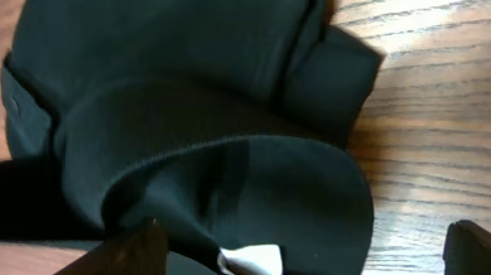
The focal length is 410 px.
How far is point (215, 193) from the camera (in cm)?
18.7
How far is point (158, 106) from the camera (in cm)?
16.9
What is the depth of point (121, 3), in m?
0.221
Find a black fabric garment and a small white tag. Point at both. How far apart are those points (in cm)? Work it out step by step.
Black fabric garment: pixel (188, 86), depth ≈ 18.8 cm
Small white tag: pixel (253, 261), depth ≈ 18.7 cm
Offset across the image ≈ 8.6 cm
Depth offset = 18.8 - 18.7 = 0.1 cm
Straight-line distance = sqrt(offset across the image^2 + depth offset^2) = sqrt(8.6^2 + 0.1^2) = 8.6 cm
